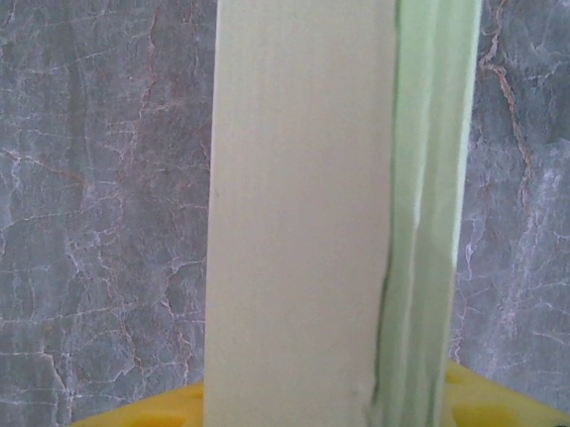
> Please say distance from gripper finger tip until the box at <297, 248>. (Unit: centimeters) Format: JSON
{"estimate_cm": 4.7}
